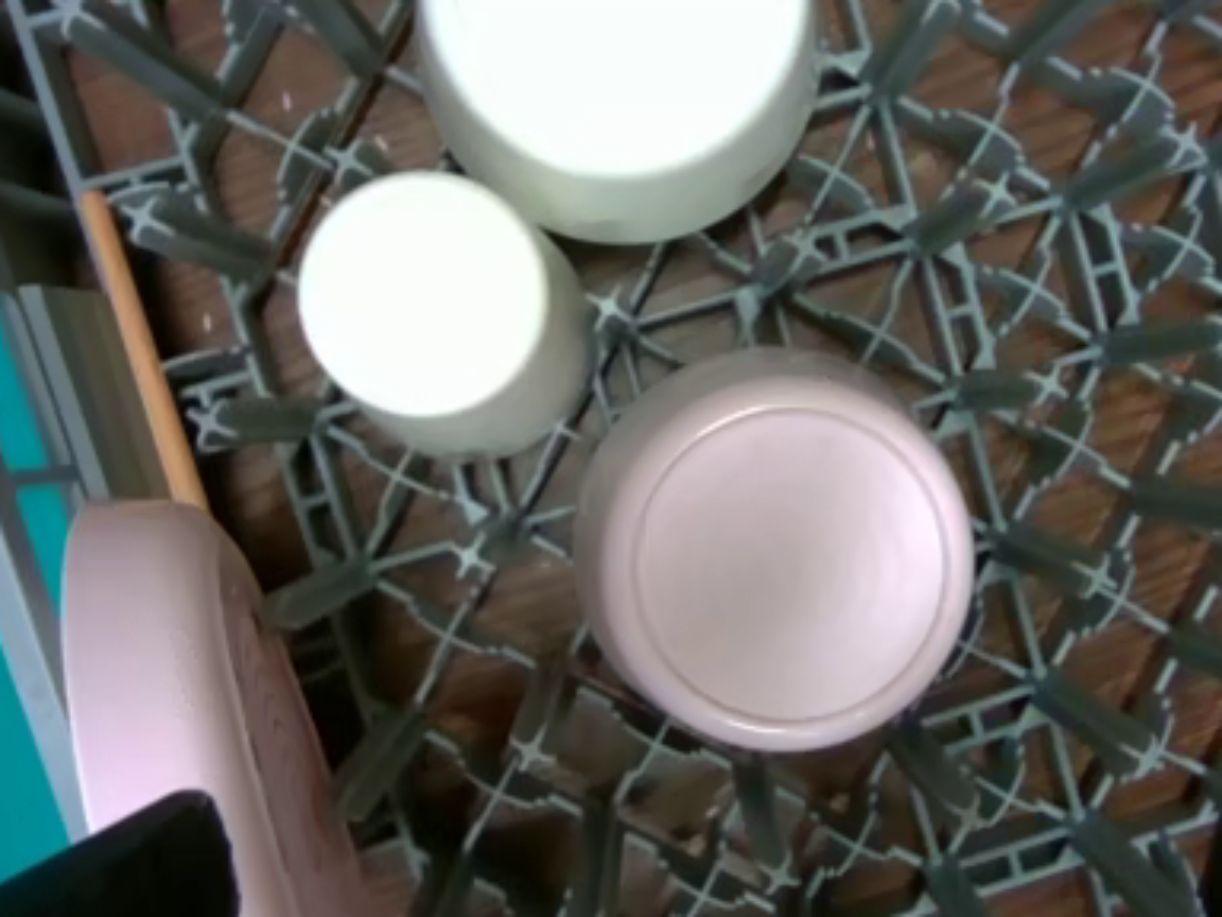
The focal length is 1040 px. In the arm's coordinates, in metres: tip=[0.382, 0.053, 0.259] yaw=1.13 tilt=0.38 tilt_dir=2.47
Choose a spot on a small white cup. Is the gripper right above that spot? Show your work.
Small white cup: pixel (612, 14)
Where the gripper would land: (661, 571)
Gap right in the image ~ -0.012 m
Gap up in the image ~ 0.139 m
Image right, in the arm's axes = (cos(yaw), sin(yaw)) = (cos(1.13), sin(1.13)) = (0.427, 0.904)
Image up, in the arm's axes = (-sin(yaw), cos(yaw)) = (-0.904, 0.427)
Move = gap right * image right + gap up * image up = -0.012 * (0.427, 0.904) + 0.139 * (-0.904, 0.427) = (-0.131, 0.049) m
New position = tip + move = (0.382, 0.053) + (-0.131, 0.049) = (0.251, 0.102) m
Distance to move = sqrt((-0.131)**2 + 0.049**2) = 0.140 m
Lined up (within 0.02 m)? 0.140 >= 0.02, so no
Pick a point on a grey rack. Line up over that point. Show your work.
Grey rack: pixel (1086, 281)
Where the gripper would land: (661, 571)
Gap right in the image ~ 0.144 m
Gap up in the image ~ 0.084 m
Image right, in the arm's axes = (cos(yaw), sin(yaw)) = (cos(1.13), sin(1.13)) = (0.427, 0.904)
Image up, in the arm's axes = (-sin(yaw), cos(yaw)) = (-0.904, 0.427)
Move = gap right * image right + gap up * image up = 0.144 * (0.427, 0.904) + 0.084 * (-0.904, 0.427) = (-0.014, 0.166) m
New position = tip + move = (0.382, 0.053) + (-0.014, 0.166) = (0.368, 0.219) m
Distance to move = sqrt((-0.014)**2 + 0.166**2) = 0.167 m
Already lined up (within 0.02 m)? 0.167 >= 0.02, so no
